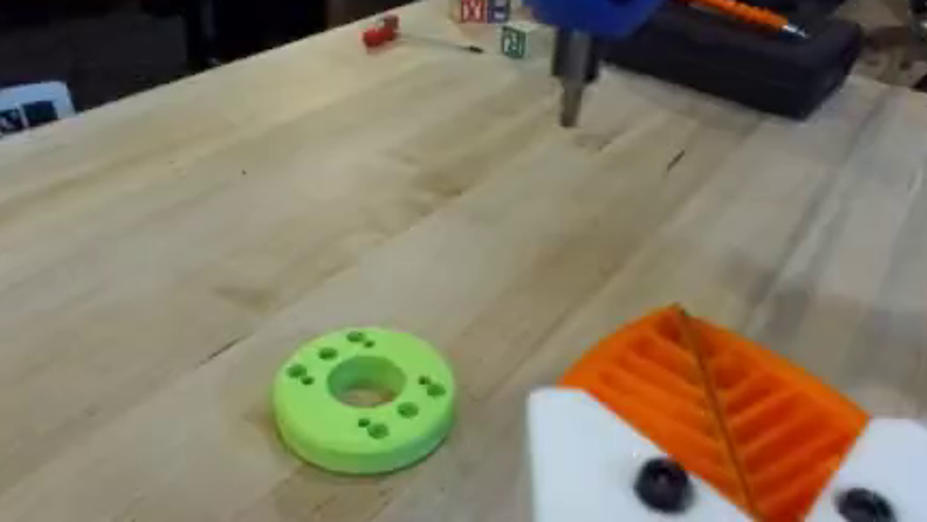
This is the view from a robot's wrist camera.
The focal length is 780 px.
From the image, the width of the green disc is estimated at 8.5 cm.
